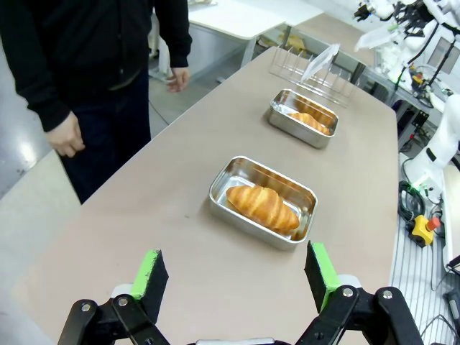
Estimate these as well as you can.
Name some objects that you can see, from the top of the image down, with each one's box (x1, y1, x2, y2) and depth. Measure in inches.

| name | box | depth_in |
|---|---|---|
| white table | [189, 0, 285, 67] | 46.8 |
| white table | [295, 13, 374, 67] | 70.7 |
| metal wire rack | [270, 47, 360, 107] | 35.8 |
| white table | [14, 48, 398, 344] | 15.6 |
| rectangular metal tray | [267, 89, 339, 149] | 28.1 |
| golden brown croissant | [289, 113, 330, 135] | 25.4 |
| rectangular metal tray | [209, 156, 318, 250] | 19.9 |
| golden brown croissant | [226, 185, 299, 236] | 17.9 |

